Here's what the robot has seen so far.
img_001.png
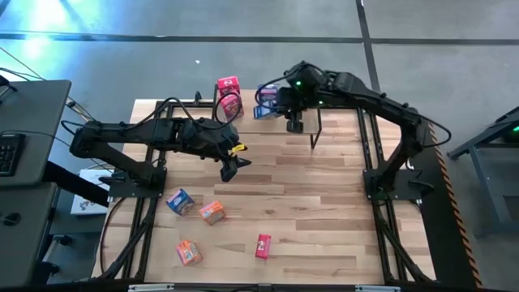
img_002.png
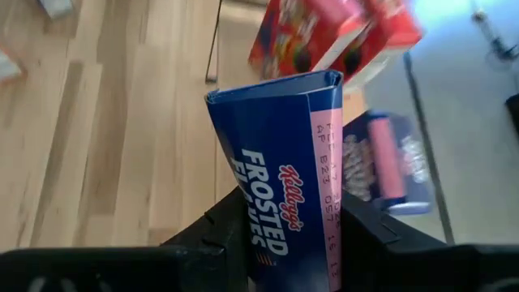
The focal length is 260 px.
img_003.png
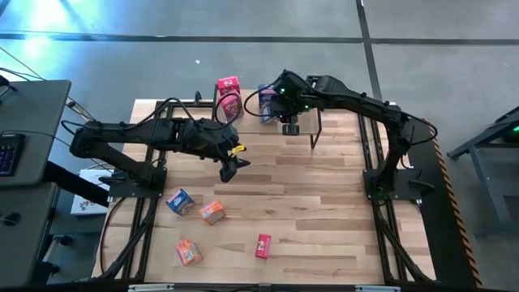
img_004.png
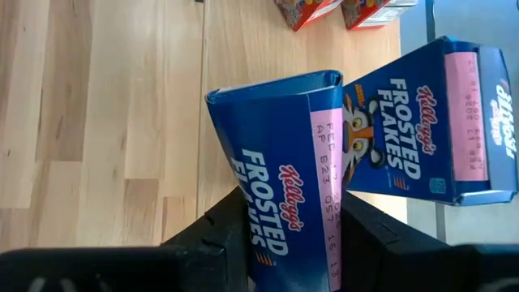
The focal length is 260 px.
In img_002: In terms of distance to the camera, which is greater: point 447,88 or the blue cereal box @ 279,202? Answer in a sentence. Between point 447,88 and the blue cereal box @ 279,202, the one lying at greater depth is point 447,88.
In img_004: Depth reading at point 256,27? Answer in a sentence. The z-distance from the camera to point 256,27 is 21.8 cm.
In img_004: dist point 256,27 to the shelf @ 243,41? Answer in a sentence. The vector from point 256,27 to the shelf @ 243,41 has a length of 1.8 cm.
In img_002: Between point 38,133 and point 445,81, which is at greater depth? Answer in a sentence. Looking at point 38,133 and point 445,81, the one further back is point 445,81.
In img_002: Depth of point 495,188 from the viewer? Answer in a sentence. Seen from the camera, point 495,188 lies at a depth of 184.3 cm.
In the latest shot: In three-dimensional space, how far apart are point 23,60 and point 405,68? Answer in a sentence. Point 23,60 and point 405,68 sit about 37.3 cm from each other.
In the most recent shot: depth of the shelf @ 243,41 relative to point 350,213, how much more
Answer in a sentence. Relative to the camera, the shelf @ 243,41 is deeper than point 350,213 by 13.8 cm.
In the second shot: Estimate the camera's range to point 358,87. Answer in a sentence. Measured from the camera, point 358,87 is 31.3 cm away.
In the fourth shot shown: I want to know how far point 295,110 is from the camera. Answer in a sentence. The distance from the camera to point 295,110 comes out to 7.1 cm.
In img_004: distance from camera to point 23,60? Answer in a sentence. Looking through the camera, point 23,60 is about 28.5 cm away.
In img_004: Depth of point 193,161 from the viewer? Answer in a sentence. The depth of point 193,161 is 33.5 cm.
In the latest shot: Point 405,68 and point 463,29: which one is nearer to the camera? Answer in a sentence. Comparing point 405,68 and point 463,29, the smaller distance from the camera belongs to point 405,68.
